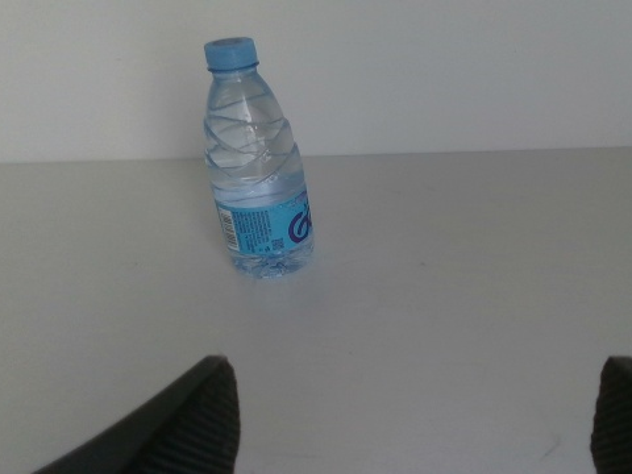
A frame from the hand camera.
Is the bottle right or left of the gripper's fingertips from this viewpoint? Left.
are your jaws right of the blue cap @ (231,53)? Yes.
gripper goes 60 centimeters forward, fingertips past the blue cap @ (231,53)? Yes.
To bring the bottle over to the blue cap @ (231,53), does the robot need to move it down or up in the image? Up.
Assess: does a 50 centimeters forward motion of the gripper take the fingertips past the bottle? Yes.
